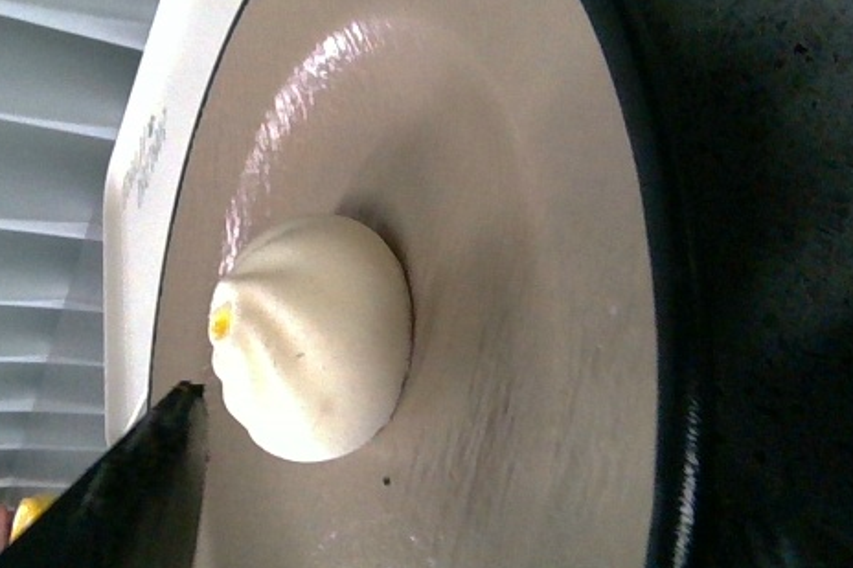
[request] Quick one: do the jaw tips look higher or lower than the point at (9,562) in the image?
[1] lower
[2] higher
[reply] 2
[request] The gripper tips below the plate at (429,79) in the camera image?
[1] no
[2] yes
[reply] 2
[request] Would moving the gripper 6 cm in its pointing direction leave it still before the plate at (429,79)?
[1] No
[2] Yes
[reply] 2
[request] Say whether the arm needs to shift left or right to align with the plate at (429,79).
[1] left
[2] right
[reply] 2
